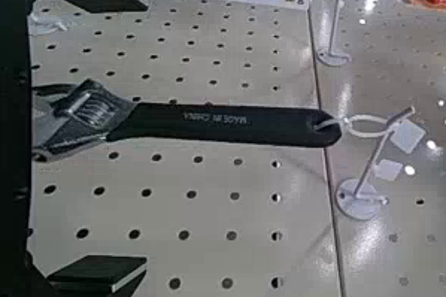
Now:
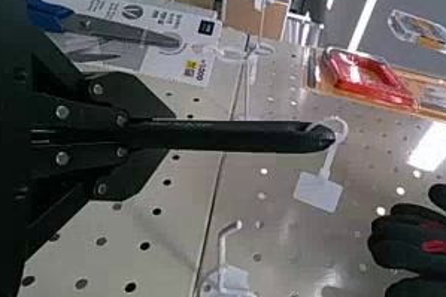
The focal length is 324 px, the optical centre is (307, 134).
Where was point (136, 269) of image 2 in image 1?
[276, 183]
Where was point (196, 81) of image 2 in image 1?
[298, 5]
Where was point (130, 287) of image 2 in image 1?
[274, 197]
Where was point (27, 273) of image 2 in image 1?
[190, 189]
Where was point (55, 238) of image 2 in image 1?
[199, 161]
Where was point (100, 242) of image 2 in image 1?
[237, 163]
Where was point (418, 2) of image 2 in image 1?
out of view
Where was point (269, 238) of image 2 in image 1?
[382, 152]
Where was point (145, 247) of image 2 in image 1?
[275, 165]
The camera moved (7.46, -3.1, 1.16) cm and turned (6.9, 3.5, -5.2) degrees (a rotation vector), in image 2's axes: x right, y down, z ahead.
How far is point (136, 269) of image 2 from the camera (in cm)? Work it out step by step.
Match in image 1: (276, 183)
Lens distortion: small
Corrected for the turn = (276, 183) rotated by (-6.9, -3.5, 5.2) degrees = (249, 220)
Parallax in x = 249 - 136 = 113 px
Pixels from centre = 249 - 307 = -58 px
Depth = (focal length * move right - pixels from centre * move ahead) / parallax = (324 * 7.46 - (-58) * 1.16) / 113 = (2417.04 - (-67.28)) / 113 = 2484.32 / 113 = 22.0 cm
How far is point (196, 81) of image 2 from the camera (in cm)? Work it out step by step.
Match in image 1: (298, 5)
Lens distortion: small
Corrected for the turn = (298, 5) rotated by (-6.9, -3.5, 5.2) degrees = (288, 47)
Parallax in x = 288 - 196 = 92 px
Pixels from centre = 288 - 307 = -19 px
Depth = (focal length * move right - pixels from centre * move ahead) / parallax = (324 * 7.46 - (-19) * 1.16) / 92 = (2417.04 - (-22.04)) / 92 = 2439.08 / 92 = 26.5 cm
